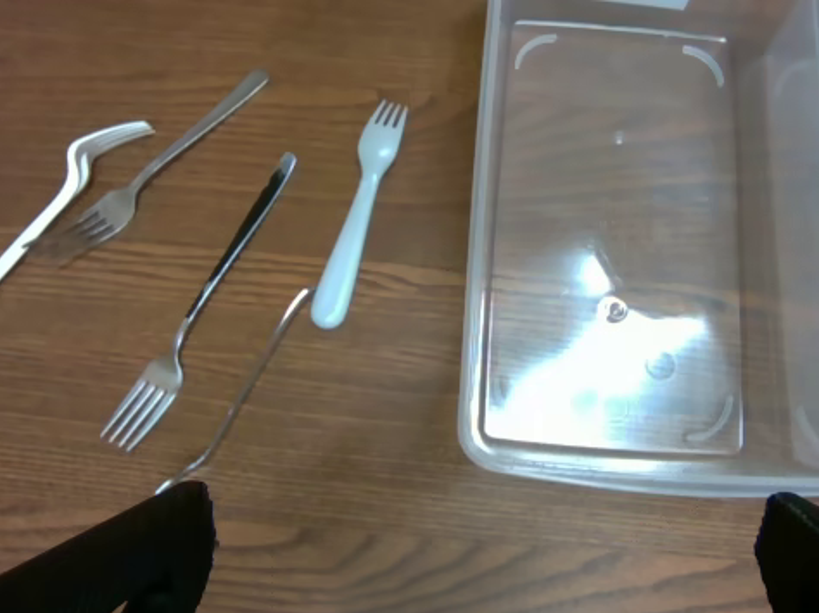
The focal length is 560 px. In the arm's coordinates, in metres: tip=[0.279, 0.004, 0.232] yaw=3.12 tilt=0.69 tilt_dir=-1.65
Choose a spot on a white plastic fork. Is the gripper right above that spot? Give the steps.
White plastic fork: pixel (358, 214)
Spot straight below the gripper: (468, 464)
Offset right in the picture ~ -0.072 m
Offset up in the picture ~ 0.153 m
Picture right, in the arm's axes = (cos(yaw), sin(yaw)) = (cos(3.12), sin(3.12)) = (-1.000, 0.022)
Picture up, in the arm's axes = (-sin(yaw), cos(yaw)) = (-0.022, -1.000)
Move = offset right * picture right + offset up * picture up = -0.072 * (-1.000, 0.022) + 0.153 * (-0.022, -1.000) = (0.069, -0.155) m
Goal = tip + move = (0.279, 0.004) + (0.069, -0.155) = (0.348, -0.151) m
Length of the move = sqrt(0.069**2 + (-0.155)**2) = 0.170 m
Lined up (within 0.02 m)? 0.170 >= 0.02, so no
